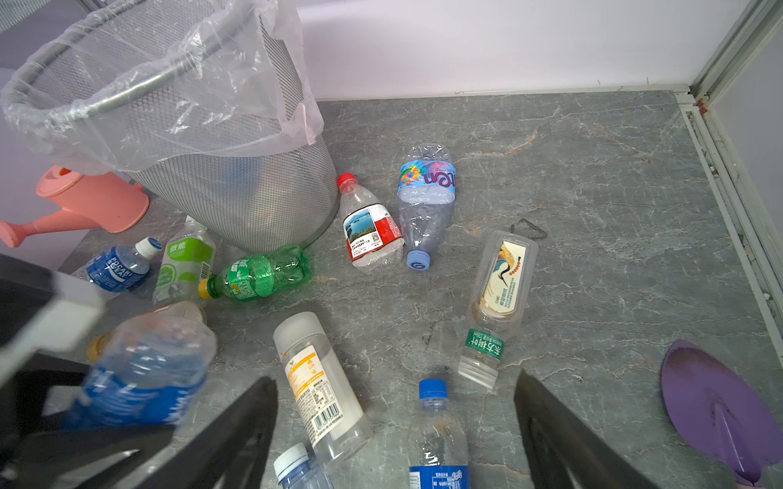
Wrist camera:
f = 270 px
What's the depth to the orange-labelled bottle at x=322, y=389, in inches? Answer: 11.5 inches.
The colourful label: still ahead of the fingertips after they advance 9 inches in the direction they face? Answer: Yes.
Figure out whether the blue-capped bottle at x=436, y=428 lies left or right of the hand. Answer: Right.
Estimate how much forward motion is left before the fingertips draw even with the green bottle at x=258, y=275. In inches, please. Answer: 10.0 inches.
In this picture, the red-capped bottle at x=370, y=228 is left of the gripper or right? Answer: Left.
In which direction and by how much should the end effector translate sideways to align with the purple trowel, in inches? Answer: Right: 11.9 inches.
The green bottle at x=258, y=275 sits on which side of the fingers, left or right? Answer: Left.
